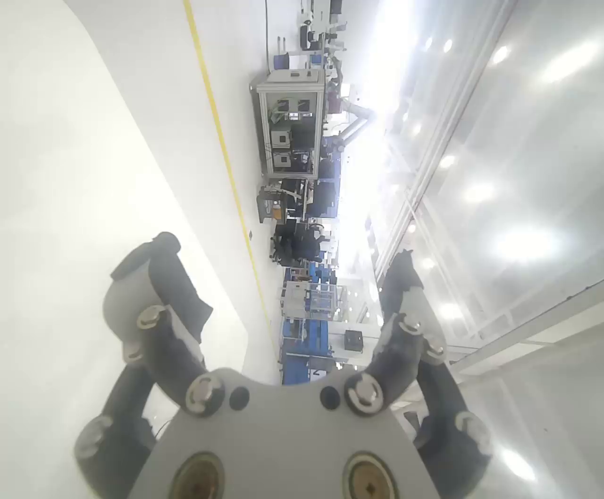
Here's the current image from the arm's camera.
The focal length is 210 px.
If you measured from the camera, would the spot at pixel (503, 156) or the spot at pixel (533, 494) be closer?
A. the spot at pixel (503, 156)
B. the spot at pixel (533, 494)

B. the spot at pixel (533, 494)

Work out how far the spot at pixel (358, 182) is from the camera's viewpoint.
A. 266 centimeters
B. 547 centimeters
C. 1126 centimeters

B. 547 centimeters

In terms of depth, which comes first from the camera: the spot at pixel (156, 140) or the spot at pixel (214, 179)?
A. the spot at pixel (156, 140)
B. the spot at pixel (214, 179)

A. the spot at pixel (156, 140)

Given 270 centimeters, is the spot at pixel (481, 278) nearer the camera than that?
A. No
B. Yes

A. No

